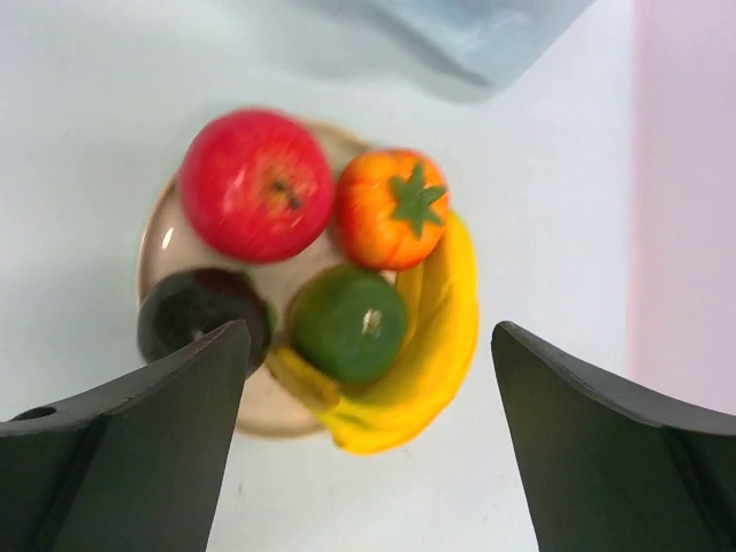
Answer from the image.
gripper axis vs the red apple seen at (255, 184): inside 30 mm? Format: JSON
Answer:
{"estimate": false}
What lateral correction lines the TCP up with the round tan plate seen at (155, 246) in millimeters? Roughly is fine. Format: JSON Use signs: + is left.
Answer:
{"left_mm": 115}
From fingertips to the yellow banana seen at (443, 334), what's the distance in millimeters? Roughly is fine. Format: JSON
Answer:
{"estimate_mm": 143}
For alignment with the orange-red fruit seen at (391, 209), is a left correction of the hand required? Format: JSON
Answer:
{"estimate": false}
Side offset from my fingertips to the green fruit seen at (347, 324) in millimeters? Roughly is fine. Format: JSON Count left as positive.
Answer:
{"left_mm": 10}
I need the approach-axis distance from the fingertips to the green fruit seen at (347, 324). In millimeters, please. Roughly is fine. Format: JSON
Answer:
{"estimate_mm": 57}
